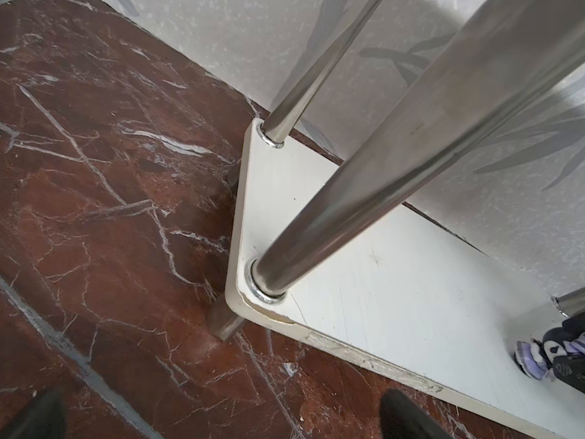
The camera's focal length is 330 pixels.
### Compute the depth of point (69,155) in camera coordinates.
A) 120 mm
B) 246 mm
B

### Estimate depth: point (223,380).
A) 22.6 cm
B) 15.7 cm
A

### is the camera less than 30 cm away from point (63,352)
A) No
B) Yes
B

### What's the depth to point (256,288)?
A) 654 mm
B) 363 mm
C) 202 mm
C

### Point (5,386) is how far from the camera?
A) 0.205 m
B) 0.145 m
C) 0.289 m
B

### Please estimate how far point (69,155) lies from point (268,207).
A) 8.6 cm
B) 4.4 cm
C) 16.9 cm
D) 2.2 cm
C

